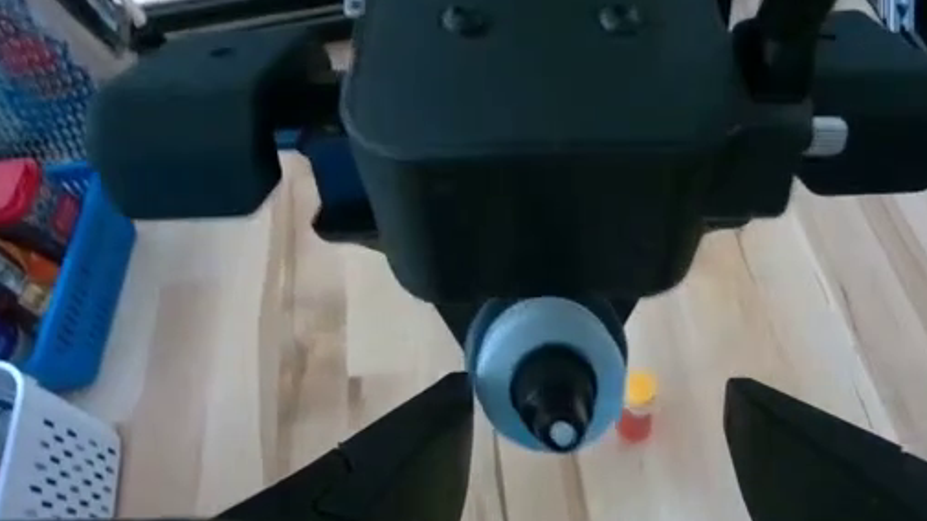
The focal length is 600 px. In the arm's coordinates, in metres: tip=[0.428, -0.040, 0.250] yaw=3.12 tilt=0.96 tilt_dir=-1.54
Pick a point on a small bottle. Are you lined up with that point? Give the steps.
Small bottle: at (637, 417)
Going straight down, the gripper lands at: (601, 398)
Gap right in the picture ≈ 0.023 m
Gap up in the picture ≈ 0.081 m, after correcting for the viewing angle (in raw pixels, the point is below the landing spot)
Picture right, in the arm's axes = (cos(yaw), sin(yaw)) = (cos(3.12), sin(3.12)) = (-1.000, 0.022)
Picture up, in the arm's axes = (-sin(yaw), cos(yaw)) = (-0.022, -1.000)
Move = gap right × picture right + gap up × picture up = 0.023 × (-1.000, 0.022) + 0.081 × (-0.022, -1.000) = (-0.025, -0.080) m
Target = tip + move = (0.428, -0.040) + (-0.025, -0.080) = (0.403, -0.120) m
Length of the move = √((-0.025)² + (-0.080)²) = 0.084 m
Lined up (within 0.02 m)? 0.084 ≥ 0.02, so no
